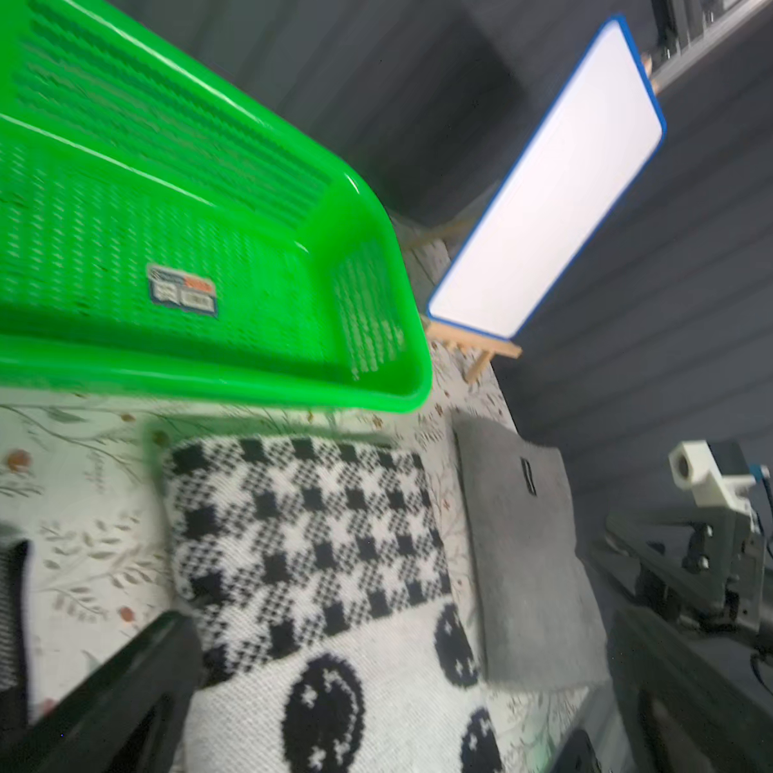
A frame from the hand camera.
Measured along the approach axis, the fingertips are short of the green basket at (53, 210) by 26.4 cm.
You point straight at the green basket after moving 24.4 cm left and 5.2 cm up.
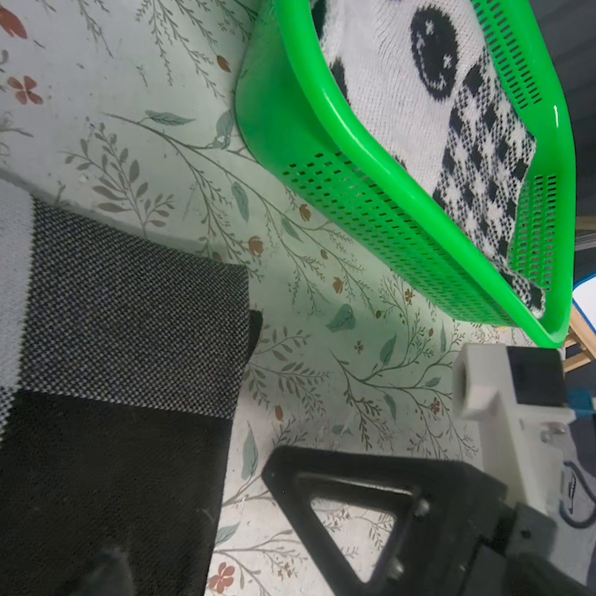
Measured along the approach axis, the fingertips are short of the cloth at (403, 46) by 28.5 cm.
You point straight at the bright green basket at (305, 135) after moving 0.3 cm left and 8.6 cm up.
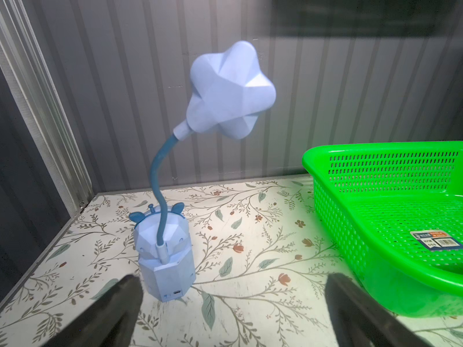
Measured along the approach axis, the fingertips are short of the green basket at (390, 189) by 26.0 cm.
